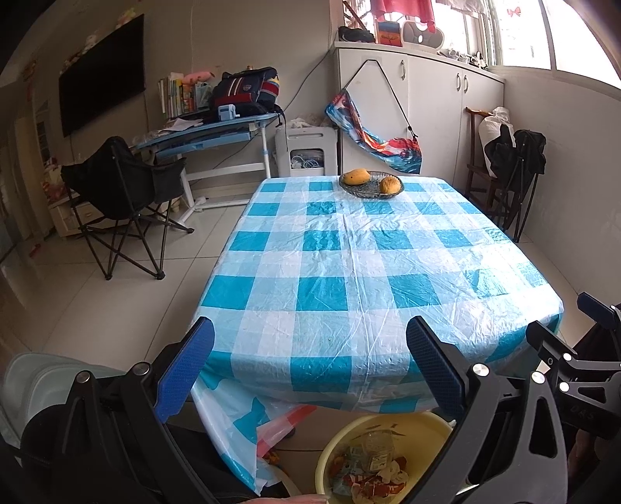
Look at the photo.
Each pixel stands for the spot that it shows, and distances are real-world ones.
pixel (199, 124) to pixel (306, 147) dist: 62 cm
farther object (pixel (306, 147) | pixel (212, 110)): Pixel (306, 147)
real distance pixel (276, 192) to pixel (280, 99): 116 cm
